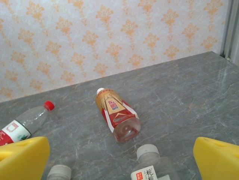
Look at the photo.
Operator: alignment move for the pale cap seen at (148,150)?
A: left by 1.9 inches; down by 5.3 inches
B: left by 1.9 inches; up by 5.3 inches
C: right by 1.9 inches; down by 5.3 inches
D: right by 1.9 inches; up by 5.3 inches
Robot: C
Operator: the depth at the pale cap seen at (148,150)?
A: 45.8 inches
B: 27.6 inches
C: 16.6 inches
D: 10.0 inches
Robot: D
Operator: For the next grasp on the orange-and-red labelled bottle seen at (115,112), shift left or shift right?
A: left
B: right
Robot: A
Operator: What is the projected distance from the fingertips to the red-capped bottle seen at (20,128) along the approach direction?
A: 2.2 inches
B: 9.0 inches
C: 4.5 inches
Robot: B
Operator: Looking down the gripper's axis, how far ahead of the tips is the orange-and-red labelled bottle seen at (115,112)?
A: 7.8 inches
B: 4.4 inches
Robot: A
Operator: Find the left/right offset of the red-capped bottle seen at (20,128) relative to the tips of the gripper.
A: right by 10.4 inches
B: left by 10.4 inches
Robot: B
